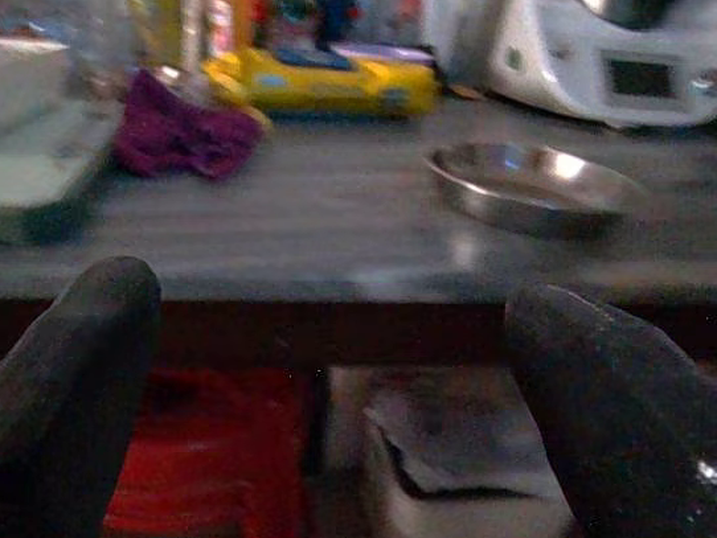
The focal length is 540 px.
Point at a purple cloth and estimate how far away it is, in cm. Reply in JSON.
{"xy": [166, 132], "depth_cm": 42.5}
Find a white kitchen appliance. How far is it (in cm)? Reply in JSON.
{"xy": [560, 57], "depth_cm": 68.9}
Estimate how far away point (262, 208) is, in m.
0.374
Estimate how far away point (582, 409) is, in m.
0.074
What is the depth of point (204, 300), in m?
0.293
